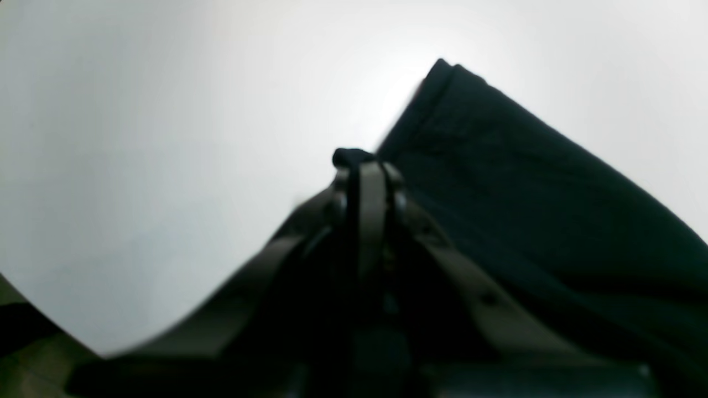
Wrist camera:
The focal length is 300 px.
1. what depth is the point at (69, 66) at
16.5 cm
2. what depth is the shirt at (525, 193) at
18.9 cm
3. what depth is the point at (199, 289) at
17.9 cm
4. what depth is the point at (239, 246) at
18.0 cm
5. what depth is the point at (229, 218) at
18.0 cm
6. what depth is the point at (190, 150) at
18.0 cm
